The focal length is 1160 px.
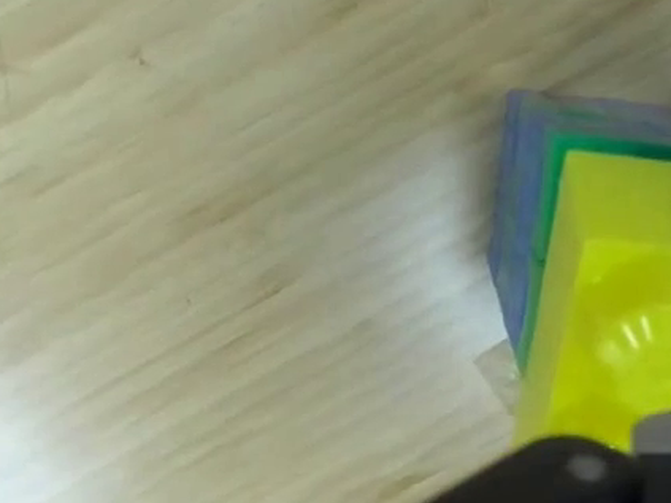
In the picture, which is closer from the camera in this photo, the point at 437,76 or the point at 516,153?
the point at 516,153

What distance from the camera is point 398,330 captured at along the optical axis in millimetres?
415

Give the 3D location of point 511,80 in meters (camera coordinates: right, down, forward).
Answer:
(0.060, -0.058, 0.391)

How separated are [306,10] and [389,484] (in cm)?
17.1

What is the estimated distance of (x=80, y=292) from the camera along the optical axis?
421 millimetres

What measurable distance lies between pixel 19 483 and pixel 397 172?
6.84 inches

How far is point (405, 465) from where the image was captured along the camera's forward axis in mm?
426

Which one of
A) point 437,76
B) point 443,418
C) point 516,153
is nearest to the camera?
point 516,153

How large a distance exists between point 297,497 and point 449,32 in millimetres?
176

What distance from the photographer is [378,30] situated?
15.41 inches

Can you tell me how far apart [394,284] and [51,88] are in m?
0.129

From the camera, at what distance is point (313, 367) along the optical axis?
420 millimetres

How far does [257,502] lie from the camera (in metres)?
0.434

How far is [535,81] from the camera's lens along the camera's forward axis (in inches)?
15.40

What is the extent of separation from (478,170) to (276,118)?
7.0 cm

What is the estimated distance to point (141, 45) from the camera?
1.310 ft

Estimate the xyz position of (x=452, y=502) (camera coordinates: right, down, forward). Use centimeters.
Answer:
(1.1, 2.4, 11.3)

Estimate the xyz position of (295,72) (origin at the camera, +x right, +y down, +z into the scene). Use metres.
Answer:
(-0.012, -0.060, 0.397)

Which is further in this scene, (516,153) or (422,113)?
(422,113)

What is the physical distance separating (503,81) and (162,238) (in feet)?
0.419

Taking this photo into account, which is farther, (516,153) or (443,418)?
(443,418)

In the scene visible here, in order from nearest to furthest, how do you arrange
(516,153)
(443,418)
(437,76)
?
1. (516,153)
2. (437,76)
3. (443,418)

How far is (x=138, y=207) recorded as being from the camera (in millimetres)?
412
